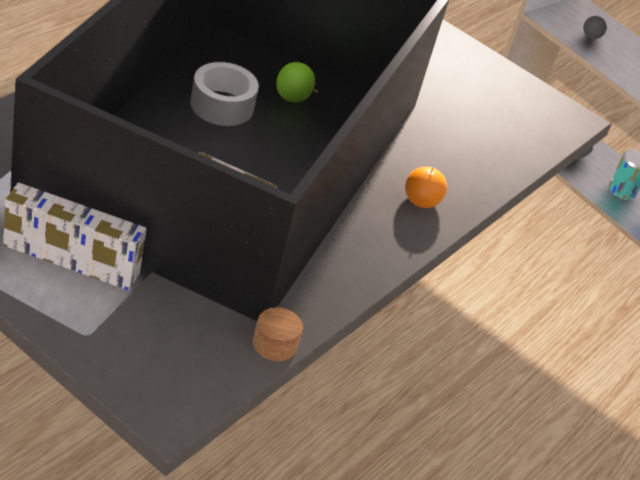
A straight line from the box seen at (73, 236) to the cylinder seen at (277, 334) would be 1.0 feet long.
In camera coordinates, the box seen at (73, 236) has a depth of 5.4 feet.
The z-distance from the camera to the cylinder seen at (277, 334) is 5.3 feet.
